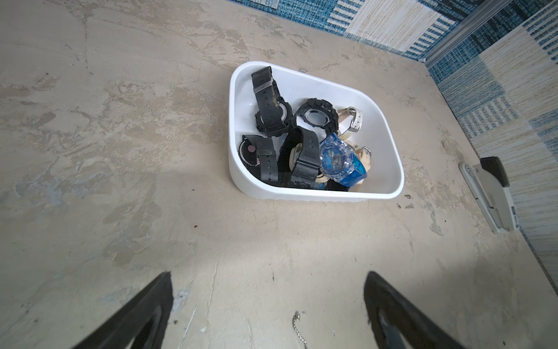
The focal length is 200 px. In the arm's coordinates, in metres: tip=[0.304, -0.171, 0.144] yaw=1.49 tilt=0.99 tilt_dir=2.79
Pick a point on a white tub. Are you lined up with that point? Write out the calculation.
White tub: pixel (301, 86)
Going straight down, the gripper lands at: (224, 278)
Error right in the image: about 0.076 m
Error up in the image: about 0.225 m
Image right, in the arm's axes = (cos(yaw), sin(yaw)) = (cos(1.49), sin(1.49)) = (0.081, 0.997)
Image up, in the arm's axes = (-sin(yaw), cos(yaw)) = (-0.997, 0.081)
Move = error right * image right + error up * image up = 0.076 * (0.081, 0.997) + 0.225 * (-0.997, 0.081) = (-0.218, 0.094) m
New position = tip + move = (0.304, -0.171) + (-0.218, 0.094) = (0.086, -0.077) m
Length of the move = sqrt((-0.218)^2 + 0.094^2) = 0.237 m
Lined up (within 0.02 m)? 0.237 >= 0.02, so no
